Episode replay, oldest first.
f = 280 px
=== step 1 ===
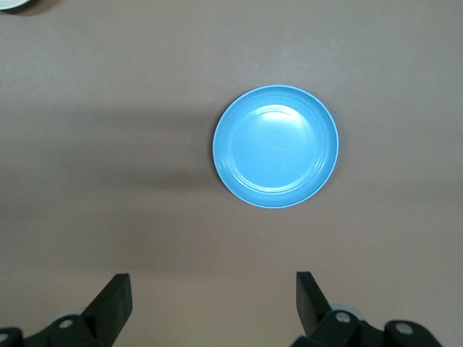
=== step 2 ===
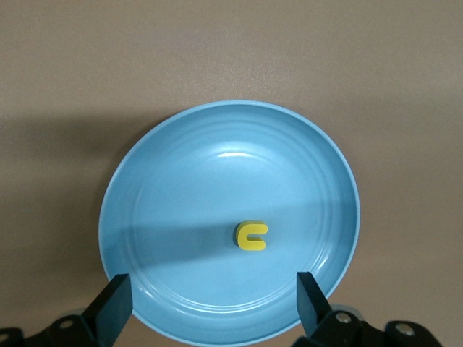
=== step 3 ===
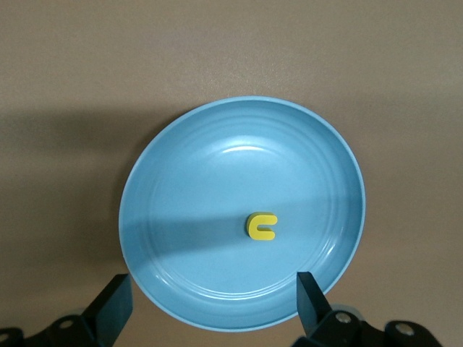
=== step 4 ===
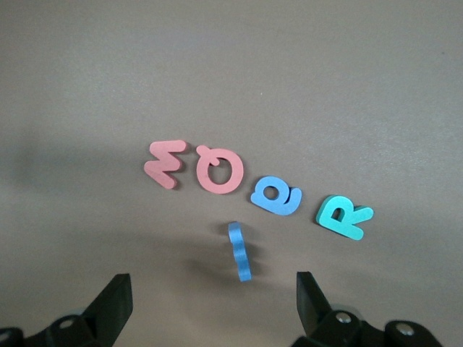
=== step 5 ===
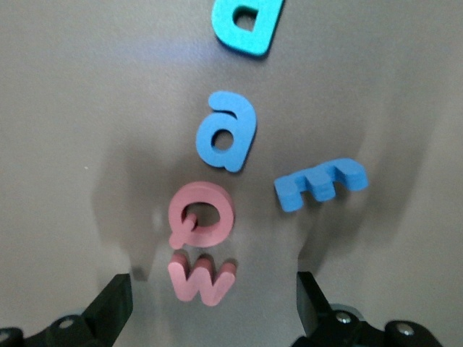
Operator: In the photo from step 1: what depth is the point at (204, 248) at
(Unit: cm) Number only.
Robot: 51.2
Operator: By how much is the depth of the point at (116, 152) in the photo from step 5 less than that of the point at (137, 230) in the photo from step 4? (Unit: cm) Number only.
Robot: 7.0
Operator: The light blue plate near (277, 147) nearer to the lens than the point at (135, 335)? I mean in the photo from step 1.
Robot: Yes
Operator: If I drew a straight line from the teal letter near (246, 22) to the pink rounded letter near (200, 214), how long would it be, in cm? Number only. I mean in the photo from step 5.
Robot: 8.9
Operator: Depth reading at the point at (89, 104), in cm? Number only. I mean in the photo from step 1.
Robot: 44.6
